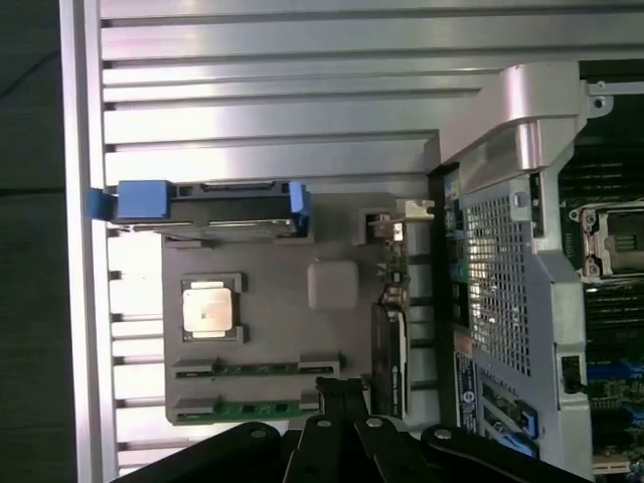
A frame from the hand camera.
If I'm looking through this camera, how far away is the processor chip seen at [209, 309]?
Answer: about 13.8 in
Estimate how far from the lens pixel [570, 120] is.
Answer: about 8.4 in
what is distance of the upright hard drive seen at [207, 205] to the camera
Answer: about 8.6 in
